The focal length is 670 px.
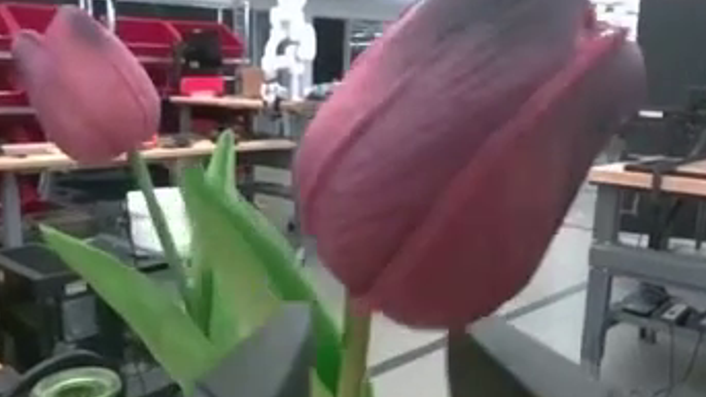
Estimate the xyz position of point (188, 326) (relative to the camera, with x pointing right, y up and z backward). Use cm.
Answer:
(-5.4, -4.2, -21.4)

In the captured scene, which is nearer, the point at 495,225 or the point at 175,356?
the point at 495,225

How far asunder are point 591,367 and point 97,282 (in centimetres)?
271.7

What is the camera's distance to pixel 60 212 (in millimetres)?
3545

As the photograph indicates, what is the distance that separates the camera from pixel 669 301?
8.854 ft

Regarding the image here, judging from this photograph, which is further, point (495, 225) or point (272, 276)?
point (272, 276)

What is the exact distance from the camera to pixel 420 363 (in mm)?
2751

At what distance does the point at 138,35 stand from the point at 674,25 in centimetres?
332.4

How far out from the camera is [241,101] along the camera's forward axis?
3987 millimetres

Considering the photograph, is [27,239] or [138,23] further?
[138,23]

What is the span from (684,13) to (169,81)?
3091mm

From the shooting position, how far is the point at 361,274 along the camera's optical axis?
0.082 metres

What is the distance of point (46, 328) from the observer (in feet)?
6.571

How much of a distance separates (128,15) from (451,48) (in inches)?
198.72

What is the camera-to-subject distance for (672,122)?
262.0 centimetres

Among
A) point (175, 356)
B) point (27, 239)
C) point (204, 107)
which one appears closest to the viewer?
point (175, 356)

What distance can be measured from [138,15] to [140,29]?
0.799ft

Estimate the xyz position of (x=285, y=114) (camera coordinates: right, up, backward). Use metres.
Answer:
(-0.386, 0.468, -3.705)

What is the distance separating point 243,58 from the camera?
15.717 feet

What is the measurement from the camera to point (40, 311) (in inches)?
78.99

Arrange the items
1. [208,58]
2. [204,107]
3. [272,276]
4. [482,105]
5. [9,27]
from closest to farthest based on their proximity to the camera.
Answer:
[482,105]
[272,276]
[9,27]
[204,107]
[208,58]

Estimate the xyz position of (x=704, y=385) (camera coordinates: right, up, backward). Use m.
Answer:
(1.320, -0.707, -2.539)

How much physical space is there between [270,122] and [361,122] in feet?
13.032
